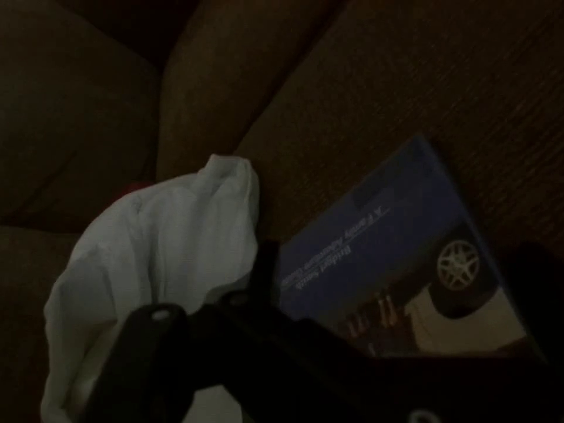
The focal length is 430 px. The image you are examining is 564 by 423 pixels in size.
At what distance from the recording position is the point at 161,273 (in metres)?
0.322

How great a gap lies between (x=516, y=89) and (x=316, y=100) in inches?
6.59

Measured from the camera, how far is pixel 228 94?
50.4cm

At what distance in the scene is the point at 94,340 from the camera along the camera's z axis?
1.018 feet

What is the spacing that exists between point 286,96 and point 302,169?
0.389ft

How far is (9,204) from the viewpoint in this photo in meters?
0.499

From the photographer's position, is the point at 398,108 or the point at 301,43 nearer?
the point at 398,108

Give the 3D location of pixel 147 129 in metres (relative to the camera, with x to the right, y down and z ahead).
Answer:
(-0.208, -0.128, 0.688)

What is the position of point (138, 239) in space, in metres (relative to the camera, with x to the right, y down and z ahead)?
(-0.109, 0.022, 0.340)

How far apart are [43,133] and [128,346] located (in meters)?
0.554

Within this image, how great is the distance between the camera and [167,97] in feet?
2.308

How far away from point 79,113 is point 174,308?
1.936ft

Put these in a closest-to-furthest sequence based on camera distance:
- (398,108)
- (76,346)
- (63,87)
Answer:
(398,108) → (76,346) → (63,87)

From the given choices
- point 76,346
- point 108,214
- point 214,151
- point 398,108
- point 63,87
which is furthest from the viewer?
point 63,87

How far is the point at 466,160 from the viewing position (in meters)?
0.179

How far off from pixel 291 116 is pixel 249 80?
0.484 feet

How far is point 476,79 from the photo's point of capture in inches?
7.56

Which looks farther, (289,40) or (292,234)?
(289,40)

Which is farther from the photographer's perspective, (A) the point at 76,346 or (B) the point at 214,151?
(B) the point at 214,151

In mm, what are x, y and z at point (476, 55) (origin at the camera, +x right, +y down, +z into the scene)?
(92, -74, 199)

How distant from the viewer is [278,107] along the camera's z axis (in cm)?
39.7

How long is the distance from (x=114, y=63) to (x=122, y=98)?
8.7cm

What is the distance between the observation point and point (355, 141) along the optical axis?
25.3 centimetres
